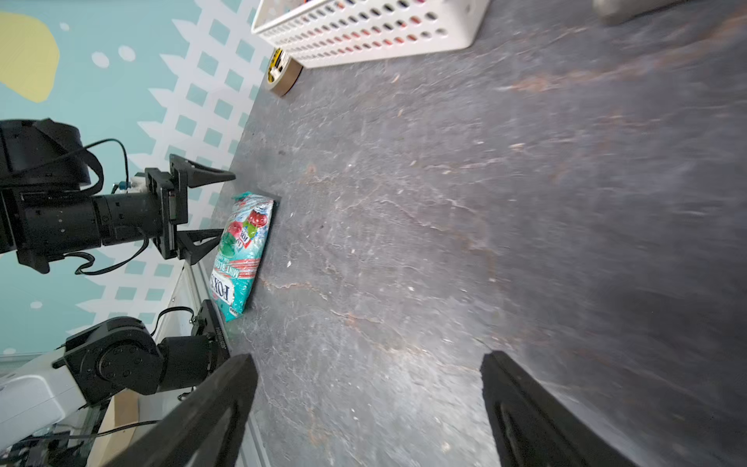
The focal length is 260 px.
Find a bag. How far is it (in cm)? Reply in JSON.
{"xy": [245, 232], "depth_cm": 36.1}
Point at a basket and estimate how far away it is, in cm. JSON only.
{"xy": [328, 33], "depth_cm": 26.9}
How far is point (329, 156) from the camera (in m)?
0.307
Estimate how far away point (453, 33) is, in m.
0.199
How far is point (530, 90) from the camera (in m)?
0.168
